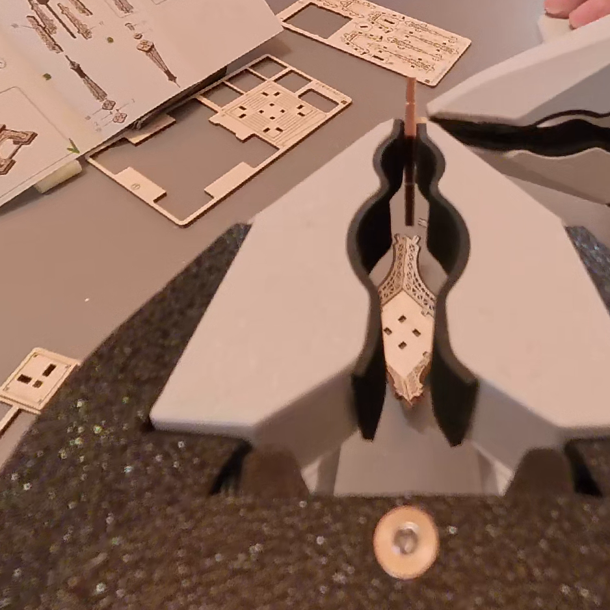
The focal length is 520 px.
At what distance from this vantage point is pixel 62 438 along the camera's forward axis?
75 millimetres

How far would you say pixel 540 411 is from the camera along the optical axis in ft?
0.216

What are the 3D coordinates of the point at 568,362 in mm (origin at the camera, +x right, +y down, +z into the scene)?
(36, 8, 70)

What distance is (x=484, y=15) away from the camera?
460 millimetres

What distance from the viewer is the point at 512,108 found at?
129 millimetres

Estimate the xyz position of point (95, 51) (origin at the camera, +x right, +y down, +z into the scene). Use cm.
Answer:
(-13.2, -16.6, 34.1)

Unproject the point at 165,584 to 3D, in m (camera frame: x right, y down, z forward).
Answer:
(-0.011, 0.023, 0.058)

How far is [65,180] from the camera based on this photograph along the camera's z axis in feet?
1.137

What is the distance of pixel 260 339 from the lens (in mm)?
81

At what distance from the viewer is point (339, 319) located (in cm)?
8.1

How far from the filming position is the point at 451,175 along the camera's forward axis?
104mm

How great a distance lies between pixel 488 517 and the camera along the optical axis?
55 millimetres
